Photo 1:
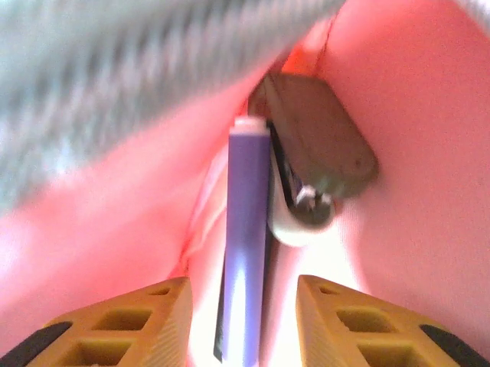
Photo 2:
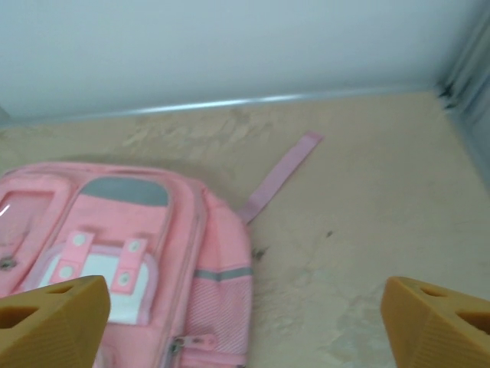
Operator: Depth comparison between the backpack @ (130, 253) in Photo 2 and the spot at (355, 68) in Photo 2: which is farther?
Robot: The spot at (355, 68) in Photo 2
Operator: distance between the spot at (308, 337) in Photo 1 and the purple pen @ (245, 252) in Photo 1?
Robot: 4.1 centimeters
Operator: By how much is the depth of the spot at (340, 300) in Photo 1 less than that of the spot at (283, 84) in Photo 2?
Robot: 51.5 centimeters
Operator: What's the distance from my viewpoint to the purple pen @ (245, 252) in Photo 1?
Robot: 11.4 centimeters
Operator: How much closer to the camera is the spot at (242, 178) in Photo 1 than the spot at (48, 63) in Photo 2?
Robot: 42.5 centimeters
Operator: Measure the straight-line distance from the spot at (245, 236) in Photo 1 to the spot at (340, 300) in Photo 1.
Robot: 4.6 centimeters
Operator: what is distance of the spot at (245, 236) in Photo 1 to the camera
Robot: 11.2 centimeters
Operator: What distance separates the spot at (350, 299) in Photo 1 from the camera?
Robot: 7.5 centimeters
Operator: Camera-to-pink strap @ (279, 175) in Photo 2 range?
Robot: 44.3 centimeters
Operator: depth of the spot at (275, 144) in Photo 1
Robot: 10.9 centimeters
